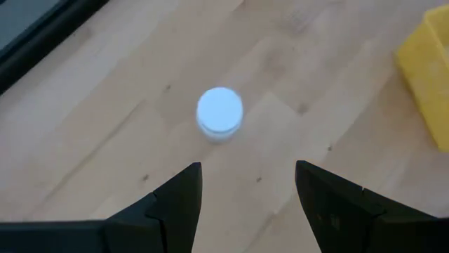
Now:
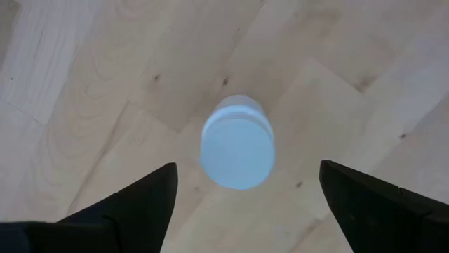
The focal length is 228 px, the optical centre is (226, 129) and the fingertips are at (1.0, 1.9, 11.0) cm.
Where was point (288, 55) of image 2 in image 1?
[254, 88]
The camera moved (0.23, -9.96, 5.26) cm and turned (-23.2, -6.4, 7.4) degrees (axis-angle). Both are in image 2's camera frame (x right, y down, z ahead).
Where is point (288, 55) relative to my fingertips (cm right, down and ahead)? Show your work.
Same point in image 1: (254, 88)
Lens distortion: small
Without the rotation = (254, 88) rotated by (23.2, 6.4, -7.4) degrees = (275, -30)
Shift in y = -30 − 55 = -85 px
Pixels from centre = -30 − 129 = -159 px
Depth = (focal length × move down − pixels from centre × move ahead) ÷ shift = (228 × (-9.96) − (-159) × 5.26) ÷ (-85) = (-2270.88 − (-836.34)) ÷ (-85) = -1434.54 ÷ (-85) = 16.9 cm
Right of the camera = (x − centre x) × depth ÷ focal length = (288 − 226) × 16.9 ÷ 228 = 4.6 cm
Down from the camera = (y − centre y) × depth ÷ focal length = (55 − 129) × 16.9 ÷ 228 = -5.5 cm
Offset = (right, down, depth) − fingertips = (4.6, -5.5, 16.9) − (1.0, 1.9, 11.0) = (3.6, -7.4, 5.9) cm
Between the fingers? no
